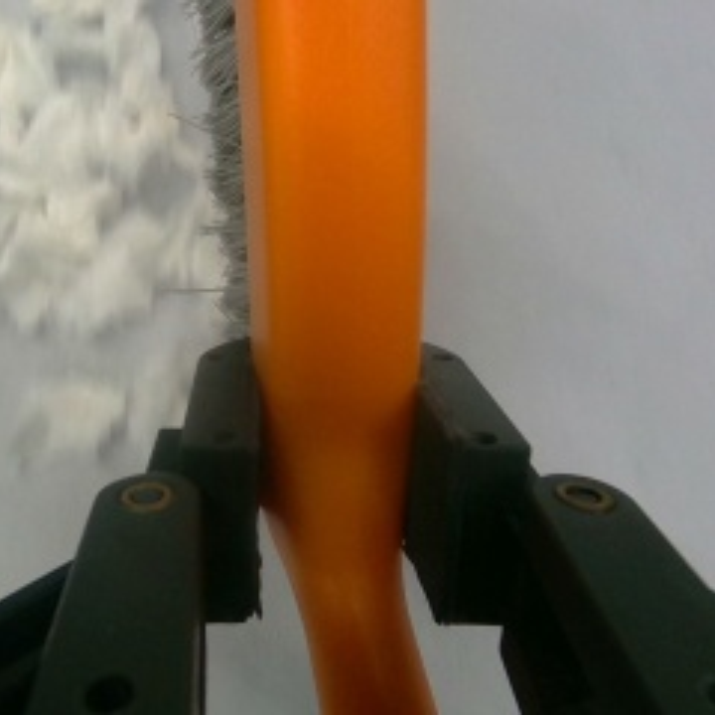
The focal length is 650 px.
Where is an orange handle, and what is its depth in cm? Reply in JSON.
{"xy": [332, 52], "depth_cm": 7.7}
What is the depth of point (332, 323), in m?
0.084
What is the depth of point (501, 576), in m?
0.078
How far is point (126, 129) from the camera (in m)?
0.207
